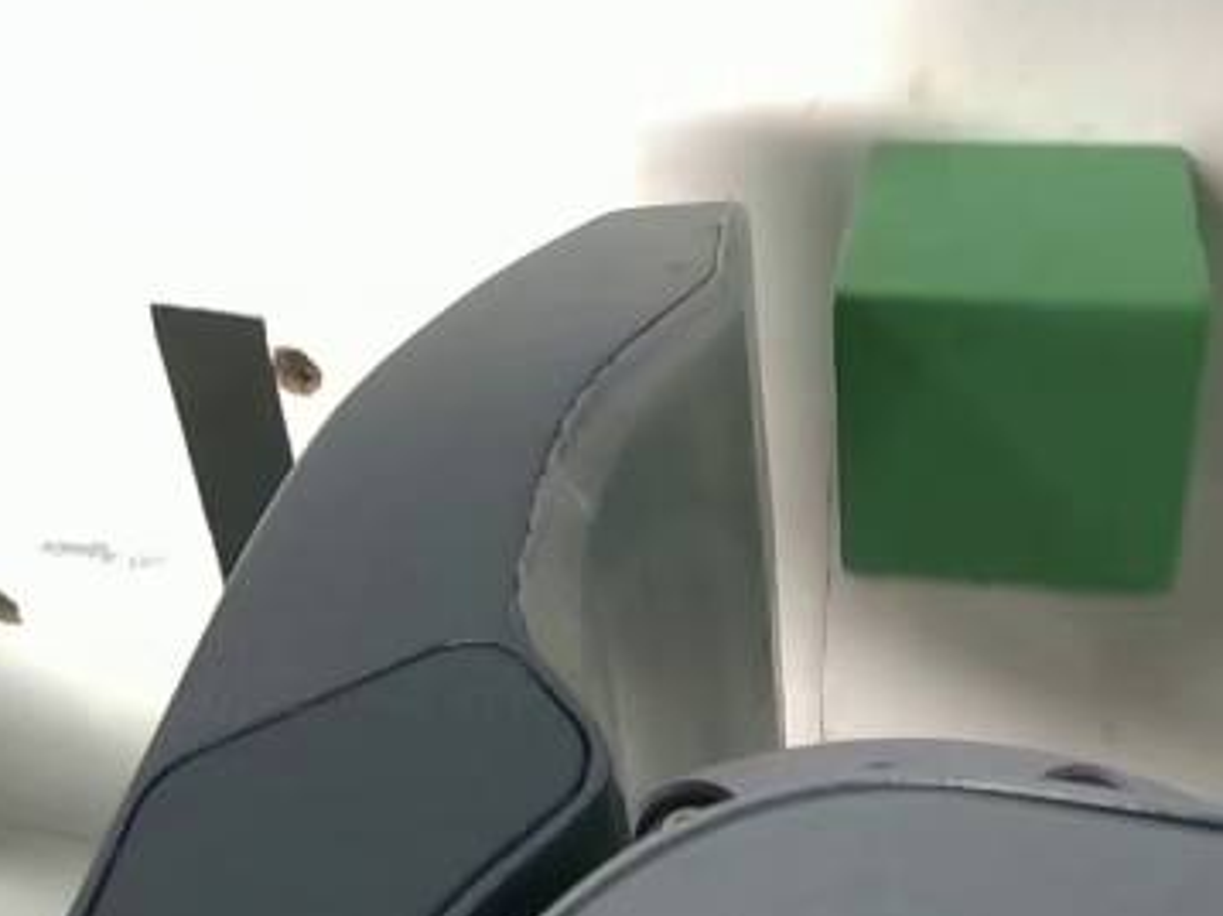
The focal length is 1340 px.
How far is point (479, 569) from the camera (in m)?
0.080
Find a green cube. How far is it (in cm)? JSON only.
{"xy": [1023, 357], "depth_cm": 13.6}
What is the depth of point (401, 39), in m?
0.180
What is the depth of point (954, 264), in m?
0.140
